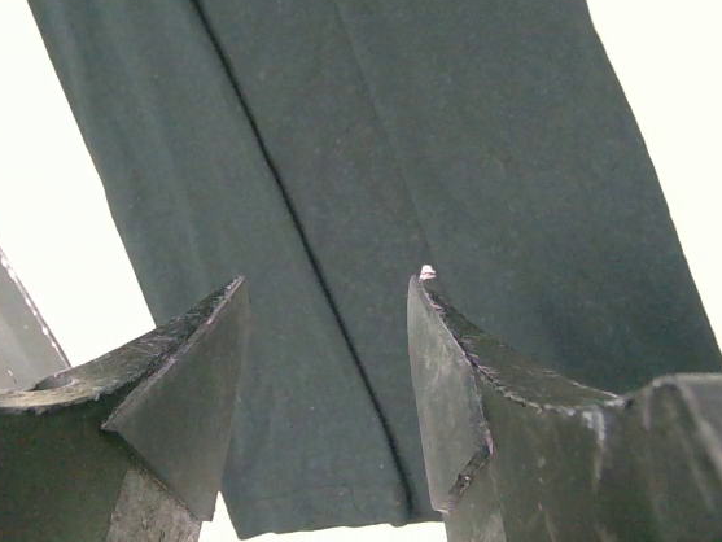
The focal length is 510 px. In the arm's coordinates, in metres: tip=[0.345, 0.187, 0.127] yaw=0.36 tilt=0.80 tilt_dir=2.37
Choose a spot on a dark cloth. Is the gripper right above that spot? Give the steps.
Dark cloth: at (324, 108)
Spot straight below the gripper: (428, 230)
Gap right in the picture ≈ -0.057 m
Gap up in the picture ≈ 0.060 m
Picture right, in the arm's axes = (cos(yaw), sin(yaw)) = (cos(0.36), sin(0.36)) = (0.936, 0.352)
Picture up, in the arm's axes = (-sin(yaw), cos(yaw)) = (-0.352, 0.936)
Move = gap right * picture right + gap up * picture up = -0.057 * (0.936, 0.352) + 0.060 * (-0.352, 0.936) = (-0.074, 0.036) m
New position = tip + move = (0.345, 0.187) + (-0.074, 0.036) = (0.271, 0.223) m
Distance to move = sqrt((-0.074)^2 + 0.036^2) = 0.082 m
Lined up (within 0.02 m)? 0.082 >= 0.02, so no
